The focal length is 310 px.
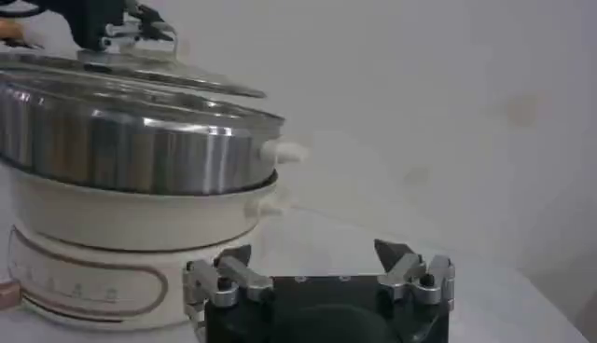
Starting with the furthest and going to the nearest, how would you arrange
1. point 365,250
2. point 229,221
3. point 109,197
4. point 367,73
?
point 367,73 > point 365,250 > point 229,221 > point 109,197

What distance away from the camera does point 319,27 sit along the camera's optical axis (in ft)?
2.13

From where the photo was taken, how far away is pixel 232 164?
0.938ft

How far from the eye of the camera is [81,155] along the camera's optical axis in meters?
0.23

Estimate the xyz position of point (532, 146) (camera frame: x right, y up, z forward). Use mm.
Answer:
(454, 57, 589)

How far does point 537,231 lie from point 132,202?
73.3 cm

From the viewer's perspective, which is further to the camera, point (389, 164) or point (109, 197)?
point (389, 164)

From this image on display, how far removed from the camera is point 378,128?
65.0 cm

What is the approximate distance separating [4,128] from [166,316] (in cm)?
21.3

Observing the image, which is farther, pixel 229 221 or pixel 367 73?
pixel 367 73

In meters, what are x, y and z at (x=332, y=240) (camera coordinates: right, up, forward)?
(0.061, -0.123, 0.586)

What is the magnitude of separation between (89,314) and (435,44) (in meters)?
0.68

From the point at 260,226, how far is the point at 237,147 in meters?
0.14

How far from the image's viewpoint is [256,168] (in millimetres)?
314

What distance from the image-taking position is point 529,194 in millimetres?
608

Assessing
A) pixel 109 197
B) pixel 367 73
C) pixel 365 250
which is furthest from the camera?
pixel 367 73

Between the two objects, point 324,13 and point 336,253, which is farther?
point 324,13

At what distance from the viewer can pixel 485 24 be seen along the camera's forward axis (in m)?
0.57

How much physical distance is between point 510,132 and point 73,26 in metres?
0.70

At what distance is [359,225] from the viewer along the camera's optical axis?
0.69 m

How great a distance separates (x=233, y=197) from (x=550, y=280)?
70.9 cm

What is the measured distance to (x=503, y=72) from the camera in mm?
576

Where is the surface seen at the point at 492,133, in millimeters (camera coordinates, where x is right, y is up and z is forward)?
(383, 84, 601)
